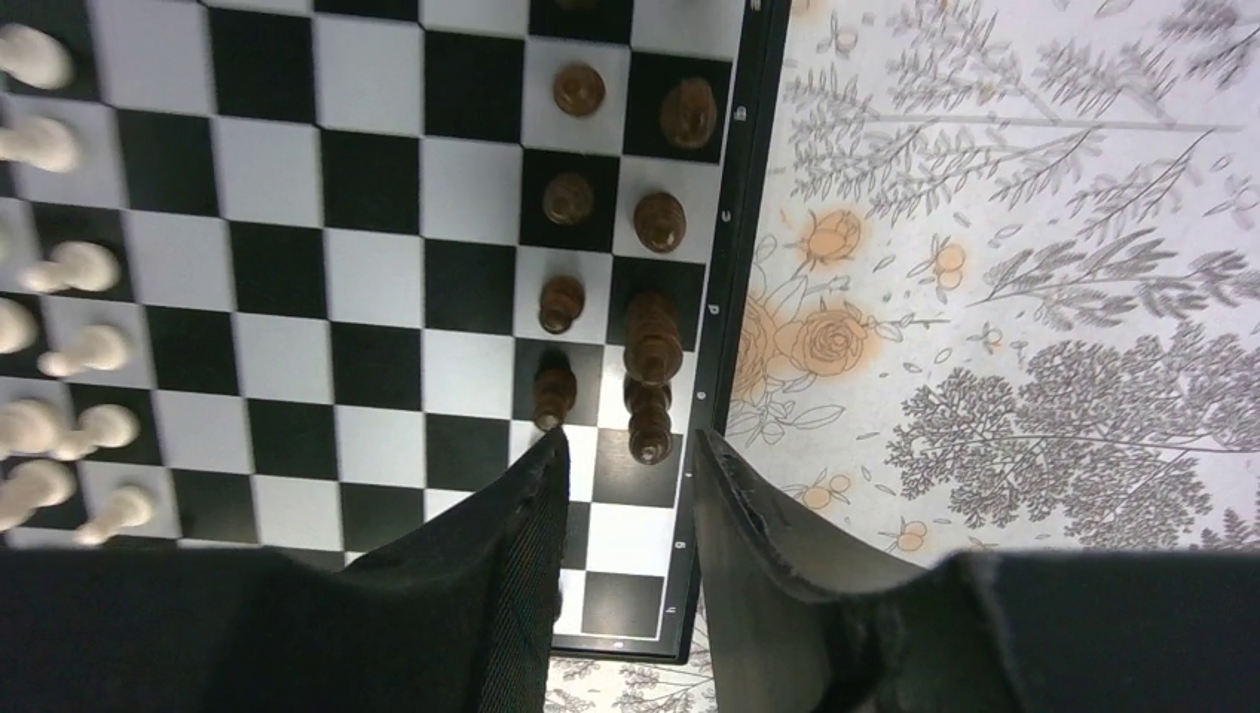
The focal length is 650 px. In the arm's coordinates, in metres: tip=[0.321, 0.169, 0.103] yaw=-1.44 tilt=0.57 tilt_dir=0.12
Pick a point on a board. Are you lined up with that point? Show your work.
Board: at (330, 140)
Where the gripper would land: (633, 348)
Gap right in the picture ≈ -0.094 m
Gap up in the picture ≈ 0.070 m
Picture right, in the arm's axes = (cos(yaw), sin(yaw)) = (cos(-1.44), sin(-1.44)) = (0.130, -0.991)
Picture up, in the arm's axes = (-sin(yaw), cos(yaw)) = (0.991, 0.130)
Move = gap right · picture right + gap up · picture up = -0.094 · (0.130, -0.991) + 0.070 · (0.991, 0.130) = (0.057, 0.102) m
Target = tip + move = (0.321, 0.169) + (0.057, 0.102) = (0.378, 0.271) m
Length of the move = √(0.057² + 0.102²) = 0.117 m
Lined up (within 0.02 m)? 0.117 ≥ 0.02, so no
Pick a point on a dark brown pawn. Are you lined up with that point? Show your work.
Dark brown pawn: at (658, 211)
Where the gripper would land: (633, 348)
Gap right in the picture ≈ 0.009 m
Gap up in the picture ≈ 0.047 m
Picture right, in the arm's axes = (cos(yaw), sin(yaw)) = (cos(-1.44), sin(-1.44)) = (0.130, -0.991)
Picture up, in the arm's axes = (-sin(yaw), cos(yaw)) = (0.991, 0.130)
Move = gap right · picture right + gap up · picture up = 0.009 · (0.130, -0.991) + 0.047 · (0.991, 0.130) = (0.048, -0.003) m
Target = tip + move = (0.321, 0.169) + (0.048, -0.003) = (0.369, 0.166) m
Length of the move = √(0.048² + (-0.003)²) = 0.048 m
Lined up (within 0.02 m)? 0.048 ≥ 0.02, so no
